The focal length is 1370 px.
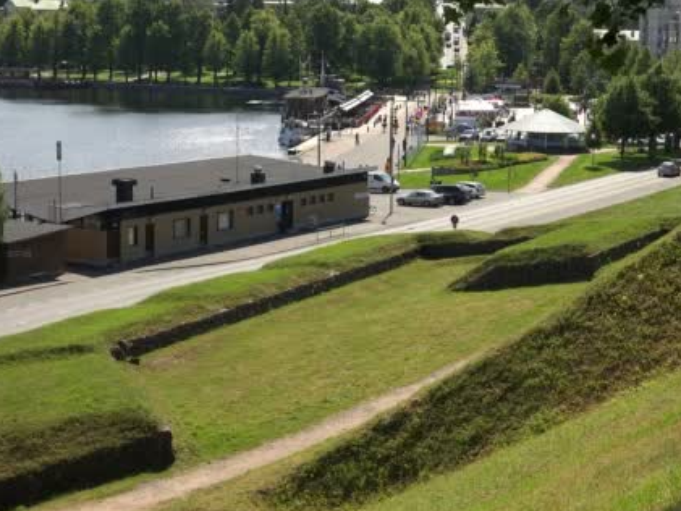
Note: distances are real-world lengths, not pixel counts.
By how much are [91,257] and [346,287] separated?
40.8 ft

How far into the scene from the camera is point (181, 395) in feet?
101

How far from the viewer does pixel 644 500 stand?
1378 centimetres

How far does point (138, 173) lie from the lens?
2450 inches

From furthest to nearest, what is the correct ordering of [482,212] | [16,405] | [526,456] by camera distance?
[482,212] → [16,405] → [526,456]

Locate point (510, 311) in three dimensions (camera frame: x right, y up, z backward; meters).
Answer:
(4.42, -1.45, -35.71)

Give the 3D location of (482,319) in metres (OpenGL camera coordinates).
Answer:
(3.65, -1.64, -35.14)

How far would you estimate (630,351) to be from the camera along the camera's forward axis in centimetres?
2562

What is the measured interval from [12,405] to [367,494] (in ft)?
27.9

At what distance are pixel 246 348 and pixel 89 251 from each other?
1782cm

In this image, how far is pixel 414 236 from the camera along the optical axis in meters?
49.0

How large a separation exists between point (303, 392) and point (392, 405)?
2.82m

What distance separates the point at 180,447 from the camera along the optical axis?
27.0m

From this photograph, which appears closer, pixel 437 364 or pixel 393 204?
pixel 437 364

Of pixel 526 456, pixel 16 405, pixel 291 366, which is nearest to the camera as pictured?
pixel 526 456

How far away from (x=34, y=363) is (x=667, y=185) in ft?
157

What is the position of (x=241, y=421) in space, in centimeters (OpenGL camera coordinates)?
(-204, -343, -2851)

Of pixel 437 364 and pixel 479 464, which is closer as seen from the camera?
pixel 479 464

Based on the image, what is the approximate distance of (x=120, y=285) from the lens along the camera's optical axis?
47.0 metres

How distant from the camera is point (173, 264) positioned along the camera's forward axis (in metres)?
51.9

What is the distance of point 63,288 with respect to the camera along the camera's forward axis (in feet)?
153

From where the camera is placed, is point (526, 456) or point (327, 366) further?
point (327, 366)

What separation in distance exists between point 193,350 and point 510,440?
44.5ft
